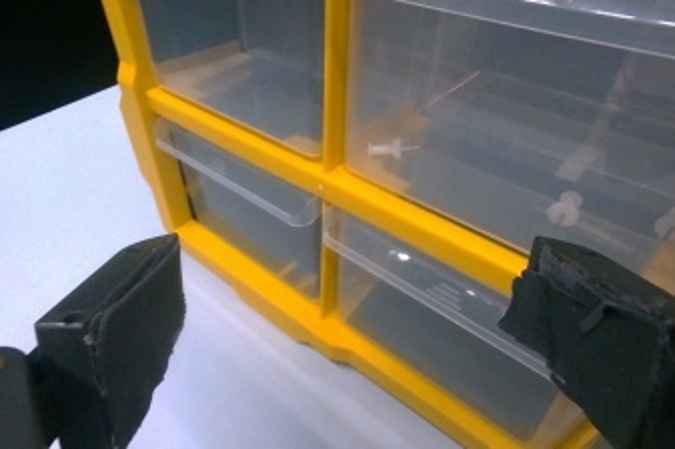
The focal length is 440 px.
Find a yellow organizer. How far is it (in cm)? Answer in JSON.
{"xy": [375, 135], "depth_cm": 15.1}
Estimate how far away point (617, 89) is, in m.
0.10
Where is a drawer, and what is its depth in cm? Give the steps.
Location: (391, 281)
Edge pixels: (325, 242), (579, 414)
Apparent span = √((579 - 325)² + (414 - 242)²) = 307 px
Actual span ≈ 11.1 cm
Depth = focal length · actual span / apparent span = 440 · 11.1 / 307 = 15.9 cm
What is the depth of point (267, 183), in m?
0.20
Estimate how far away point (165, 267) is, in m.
0.09
